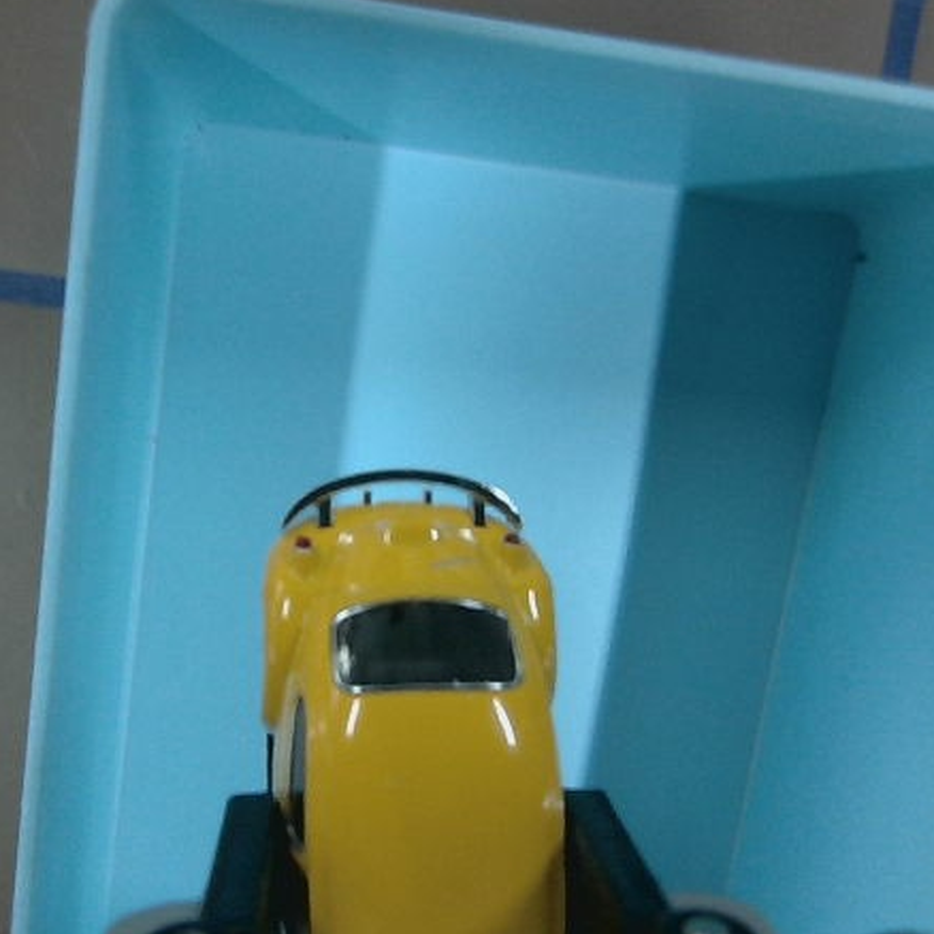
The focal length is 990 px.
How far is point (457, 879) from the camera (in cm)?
14.1
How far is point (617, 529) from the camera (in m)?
0.33
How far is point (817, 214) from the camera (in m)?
0.32
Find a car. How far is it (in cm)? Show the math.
Location: (410, 602)
Edge pixels: (268, 747), (554, 733)
Size in the image = √((554 − 268)² + (747 − 733)²) = 286 px
Real size ≈ 4.7 cm
Distance = focal length × real size / size in the image = 990 × 4.7 / 286 = 16.3 cm
